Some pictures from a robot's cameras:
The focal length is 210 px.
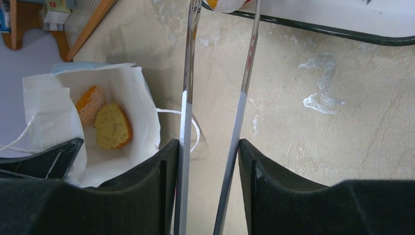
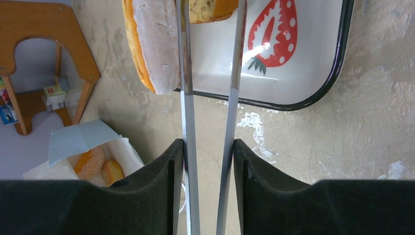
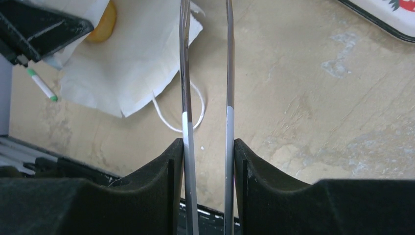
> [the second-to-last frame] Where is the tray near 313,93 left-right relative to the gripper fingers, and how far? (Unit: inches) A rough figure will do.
3 to the right
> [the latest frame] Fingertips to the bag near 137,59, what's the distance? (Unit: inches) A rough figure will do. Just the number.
12
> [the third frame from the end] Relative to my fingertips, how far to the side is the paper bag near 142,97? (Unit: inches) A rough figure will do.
5 to the left
